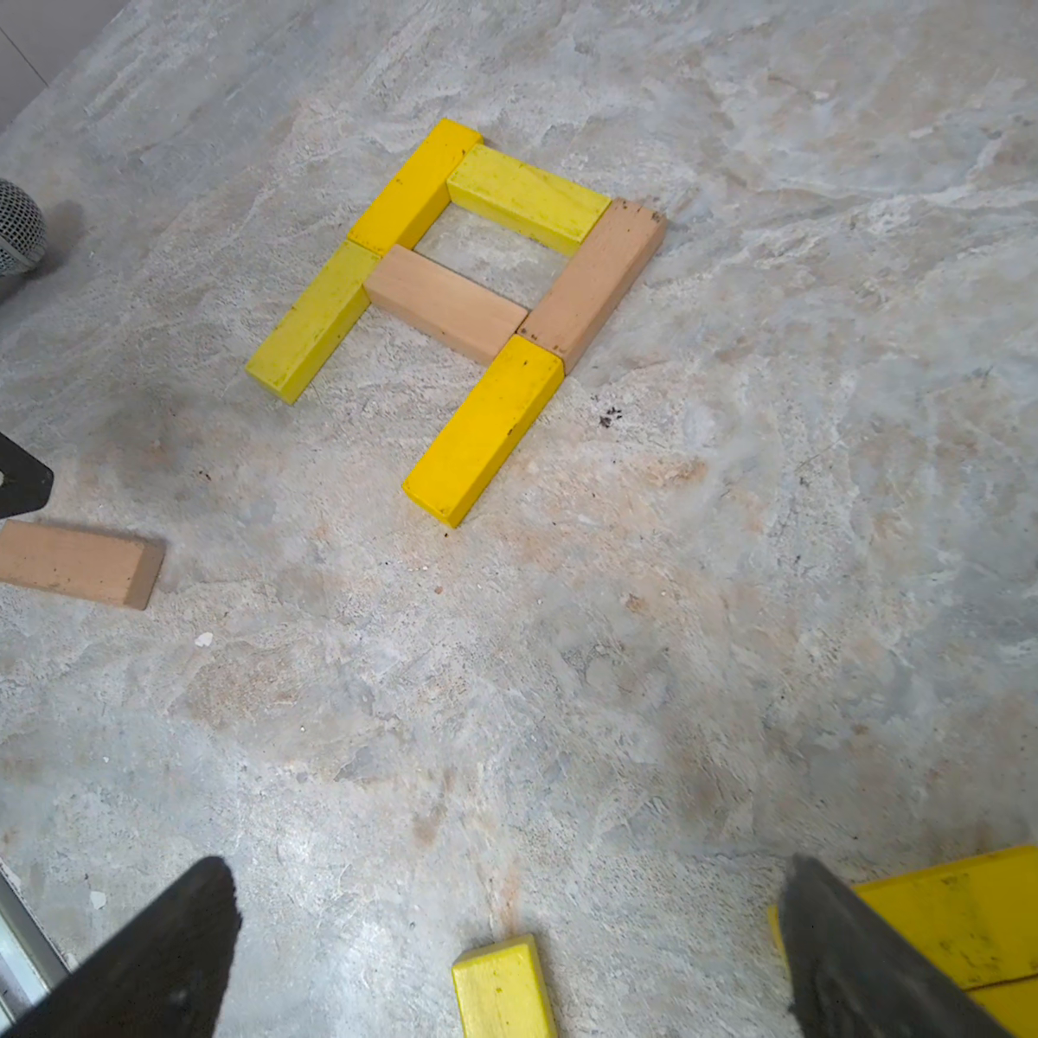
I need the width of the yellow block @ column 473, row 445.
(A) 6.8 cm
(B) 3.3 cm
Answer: (B)
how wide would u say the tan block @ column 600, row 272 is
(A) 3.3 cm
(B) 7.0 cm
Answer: (A)
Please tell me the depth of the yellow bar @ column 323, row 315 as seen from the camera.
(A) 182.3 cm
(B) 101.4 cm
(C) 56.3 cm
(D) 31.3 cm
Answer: (D)
